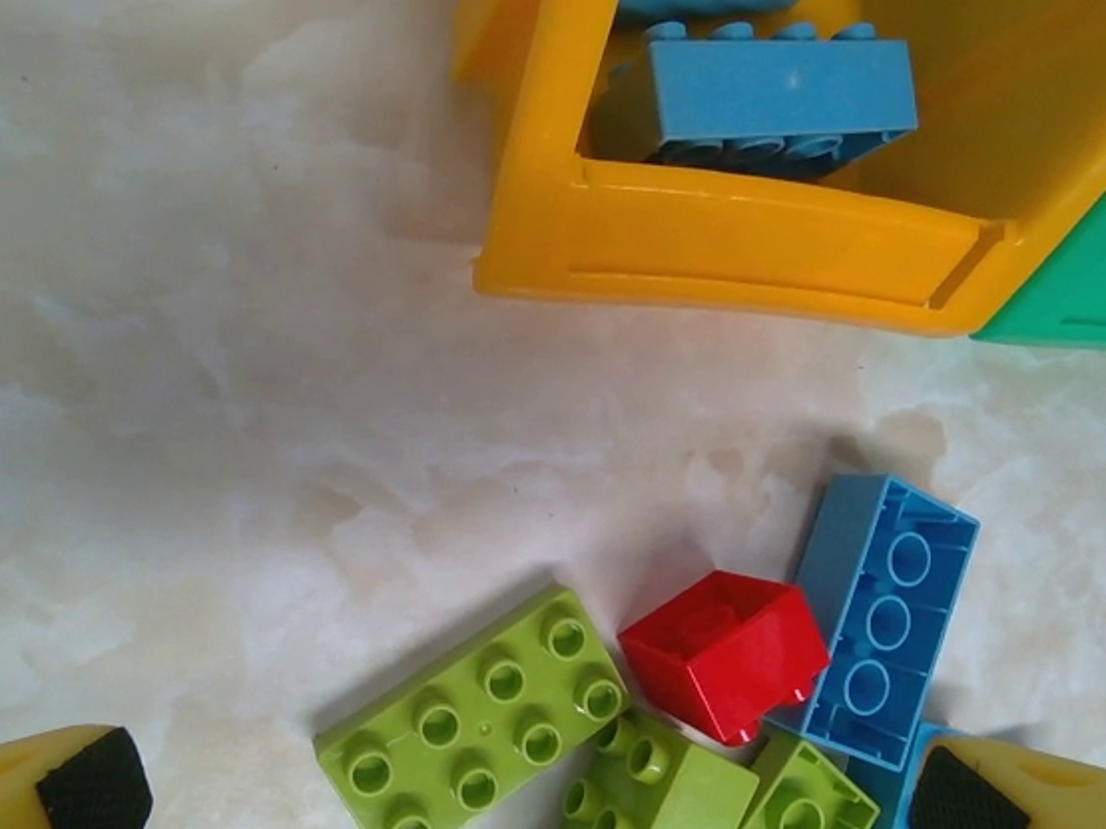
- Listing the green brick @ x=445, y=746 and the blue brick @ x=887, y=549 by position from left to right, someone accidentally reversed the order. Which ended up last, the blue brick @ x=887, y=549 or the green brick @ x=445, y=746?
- the green brick
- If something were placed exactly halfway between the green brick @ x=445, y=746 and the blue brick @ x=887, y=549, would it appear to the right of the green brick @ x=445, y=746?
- yes
